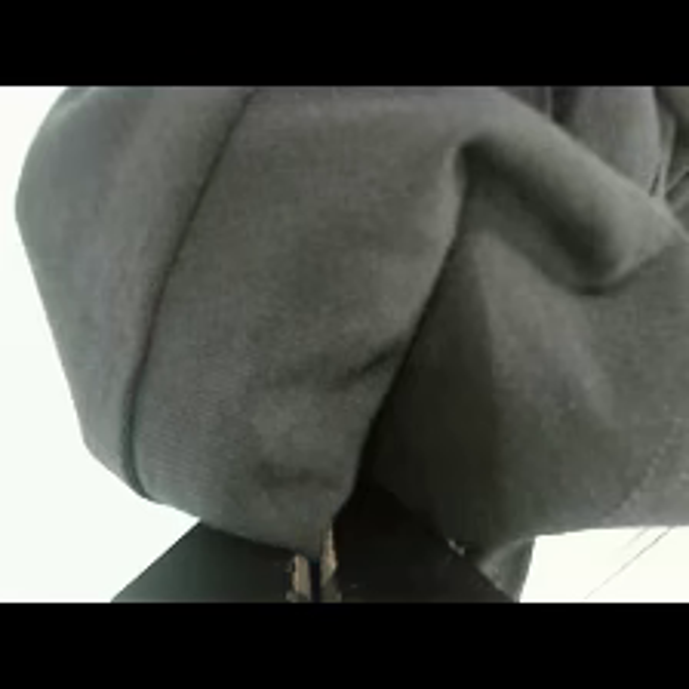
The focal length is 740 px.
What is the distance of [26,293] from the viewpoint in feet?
0.586

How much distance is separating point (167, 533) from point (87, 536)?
2.4cm

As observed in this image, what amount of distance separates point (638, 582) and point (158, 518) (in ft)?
0.946

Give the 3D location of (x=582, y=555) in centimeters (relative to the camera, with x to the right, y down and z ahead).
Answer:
(12.6, 9.6, 35.5)

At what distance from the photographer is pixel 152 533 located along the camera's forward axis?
0.215 m

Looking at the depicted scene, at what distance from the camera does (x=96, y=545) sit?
0.675ft

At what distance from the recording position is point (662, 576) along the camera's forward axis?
407mm

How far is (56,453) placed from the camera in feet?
0.635

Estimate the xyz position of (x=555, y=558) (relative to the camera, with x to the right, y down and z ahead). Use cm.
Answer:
(10.8, 9.3, 34.2)

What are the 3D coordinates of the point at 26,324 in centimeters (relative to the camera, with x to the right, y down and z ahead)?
(-7.2, -0.8, 18.0)

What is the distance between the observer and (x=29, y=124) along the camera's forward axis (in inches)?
6.69

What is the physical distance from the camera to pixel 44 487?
0.194 meters

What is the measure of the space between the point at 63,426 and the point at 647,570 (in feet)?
1.080

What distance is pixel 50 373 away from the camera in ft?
0.614

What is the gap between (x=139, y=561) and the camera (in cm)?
21.4
